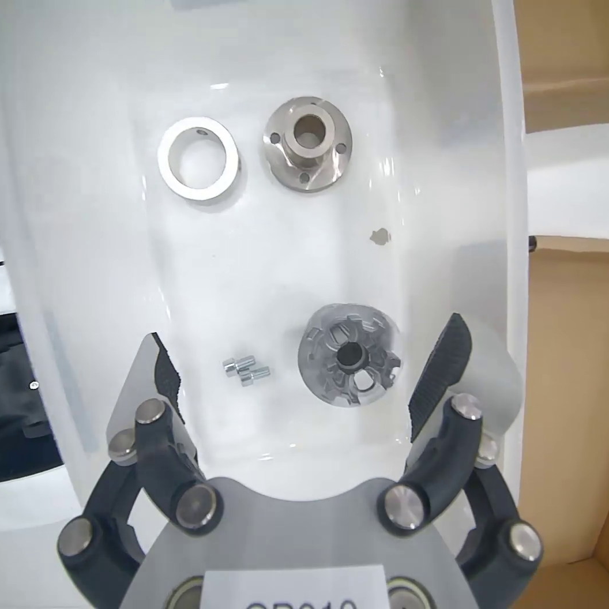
**Check whether the flange at column 307, row 138 measures more than 10 centimeters from side to side. Answer yes or no.**
no

**Estimate the distance from the camera to the flange at column 307, row 138.**
17 centimeters

